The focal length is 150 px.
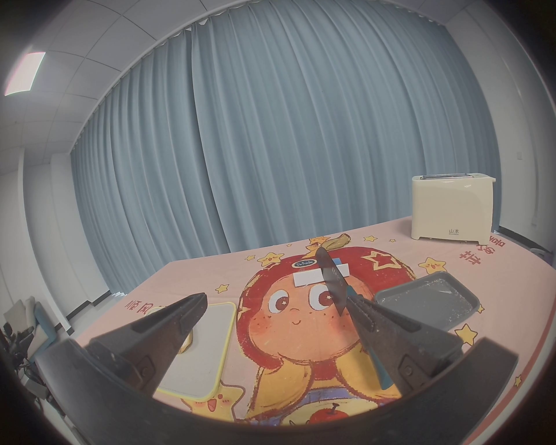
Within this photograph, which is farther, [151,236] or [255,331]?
[151,236]

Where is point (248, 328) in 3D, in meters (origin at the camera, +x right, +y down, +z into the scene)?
(-0.049, 0.176, 0.215)

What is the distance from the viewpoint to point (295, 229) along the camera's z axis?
1030 mm

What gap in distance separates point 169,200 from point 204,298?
52.33 inches

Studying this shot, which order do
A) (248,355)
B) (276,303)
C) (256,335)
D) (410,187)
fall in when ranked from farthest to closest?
(410,187) → (276,303) → (256,335) → (248,355)

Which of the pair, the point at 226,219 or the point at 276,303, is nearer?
the point at 276,303

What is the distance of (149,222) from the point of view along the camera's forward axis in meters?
1.176

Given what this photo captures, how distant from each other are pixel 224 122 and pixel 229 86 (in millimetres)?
297

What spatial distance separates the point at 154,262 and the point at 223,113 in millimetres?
1553

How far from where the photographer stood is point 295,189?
0.966m

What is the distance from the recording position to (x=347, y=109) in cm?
76.4

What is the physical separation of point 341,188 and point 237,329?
951 millimetres

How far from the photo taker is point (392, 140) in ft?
2.607

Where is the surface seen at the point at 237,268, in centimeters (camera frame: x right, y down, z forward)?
(-12.3, 13.8, 43.5)

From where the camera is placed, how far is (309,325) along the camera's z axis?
0.198 metres

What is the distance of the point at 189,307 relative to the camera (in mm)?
73

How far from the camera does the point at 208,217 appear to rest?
1036 mm

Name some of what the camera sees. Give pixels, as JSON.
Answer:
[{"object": "grey tray", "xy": [429, 298]}]
